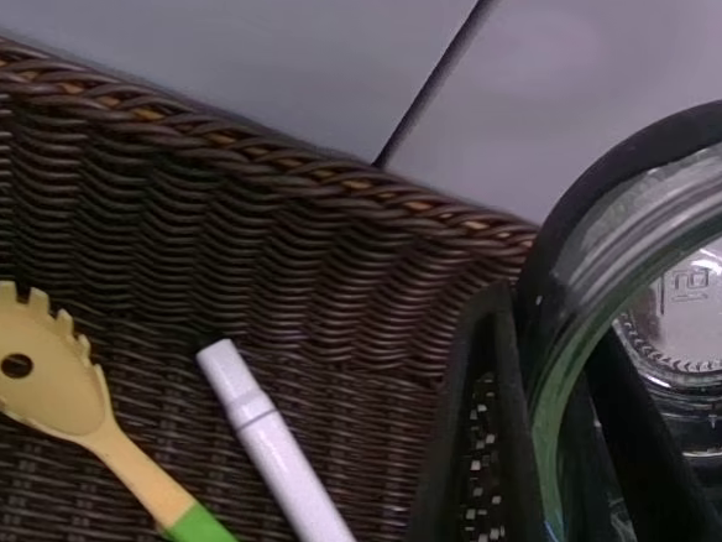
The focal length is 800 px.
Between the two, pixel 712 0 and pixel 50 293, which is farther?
pixel 50 293

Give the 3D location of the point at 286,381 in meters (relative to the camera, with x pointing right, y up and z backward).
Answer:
(-0.028, -0.044, -0.317)

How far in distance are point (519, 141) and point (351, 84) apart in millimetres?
53

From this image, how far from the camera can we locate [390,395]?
326mm

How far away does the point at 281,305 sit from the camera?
30.6 cm

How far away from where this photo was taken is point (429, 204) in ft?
0.852

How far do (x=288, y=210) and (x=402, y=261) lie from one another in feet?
0.140

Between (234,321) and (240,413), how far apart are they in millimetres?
37

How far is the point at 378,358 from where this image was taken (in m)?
0.324

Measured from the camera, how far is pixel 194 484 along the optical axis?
294 mm

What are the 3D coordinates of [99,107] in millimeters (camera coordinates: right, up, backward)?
(-73, 46, -242)

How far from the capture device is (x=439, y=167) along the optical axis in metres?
0.256

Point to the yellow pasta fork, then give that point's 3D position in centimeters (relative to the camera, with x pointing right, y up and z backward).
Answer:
[88,420], at (-9.2, -5.1, -28.3)

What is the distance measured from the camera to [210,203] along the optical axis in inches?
10.36

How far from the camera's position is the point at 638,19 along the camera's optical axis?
19.6 cm

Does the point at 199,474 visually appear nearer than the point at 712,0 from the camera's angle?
No
